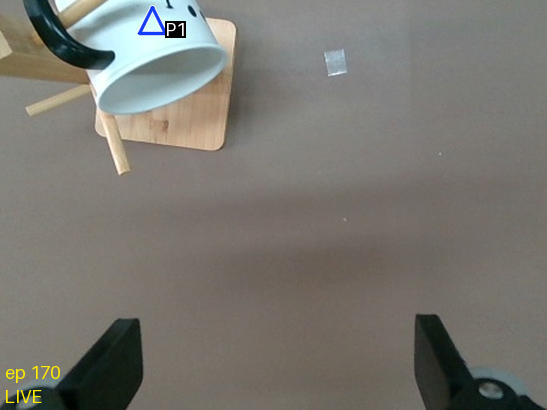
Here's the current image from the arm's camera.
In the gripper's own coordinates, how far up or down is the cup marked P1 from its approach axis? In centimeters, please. 13.2 centimeters up
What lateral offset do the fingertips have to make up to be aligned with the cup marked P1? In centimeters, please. 8.9 centimeters left
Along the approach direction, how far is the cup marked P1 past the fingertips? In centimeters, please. 13.7 centimeters
